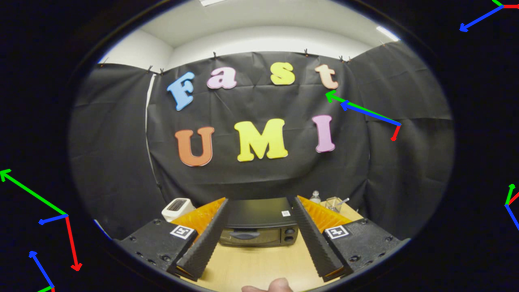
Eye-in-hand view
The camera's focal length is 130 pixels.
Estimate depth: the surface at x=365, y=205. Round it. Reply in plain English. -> Looking through the camera, the surface at x=365, y=205 is about 79 centimeters away.
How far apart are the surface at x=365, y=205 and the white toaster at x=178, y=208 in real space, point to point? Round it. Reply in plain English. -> The surface at x=365, y=205 and the white toaster at x=178, y=208 sit about 144 centimeters from each other.
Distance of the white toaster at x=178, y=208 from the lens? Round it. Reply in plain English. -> The distance from the camera to the white toaster at x=178, y=208 is 50 centimeters.
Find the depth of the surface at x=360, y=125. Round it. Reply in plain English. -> The range from the camera to the surface at x=360, y=125 is 85 centimeters.
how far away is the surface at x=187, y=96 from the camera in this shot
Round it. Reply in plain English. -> The surface at x=187, y=96 sits 83 centimeters from the camera.
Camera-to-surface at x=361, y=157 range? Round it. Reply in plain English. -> The surface at x=361, y=157 appears at a camera distance of 85 centimeters.
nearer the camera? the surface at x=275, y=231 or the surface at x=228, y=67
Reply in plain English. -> When the surface at x=275, y=231 and the surface at x=228, y=67 are compared by distance to the camera, the closer is the surface at x=275, y=231.
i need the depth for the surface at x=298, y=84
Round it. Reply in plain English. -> Measured from the camera, the surface at x=298, y=84 is 88 centimeters away.
